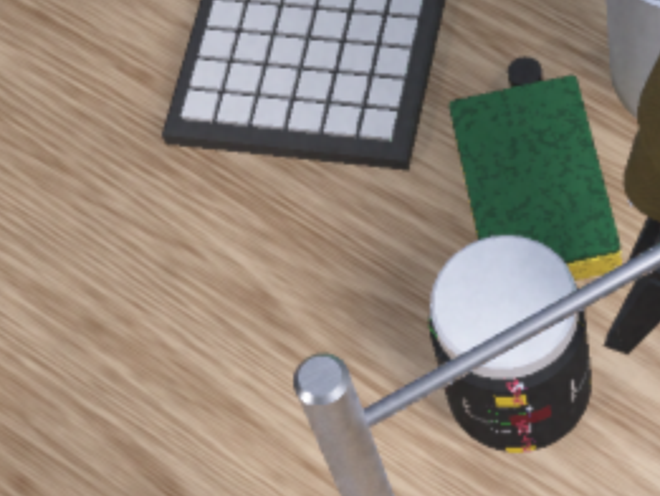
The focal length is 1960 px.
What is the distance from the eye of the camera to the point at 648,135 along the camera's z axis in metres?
0.70

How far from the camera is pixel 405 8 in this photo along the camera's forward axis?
103.4 cm

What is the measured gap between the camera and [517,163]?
3.178ft

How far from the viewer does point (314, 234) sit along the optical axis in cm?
99.9
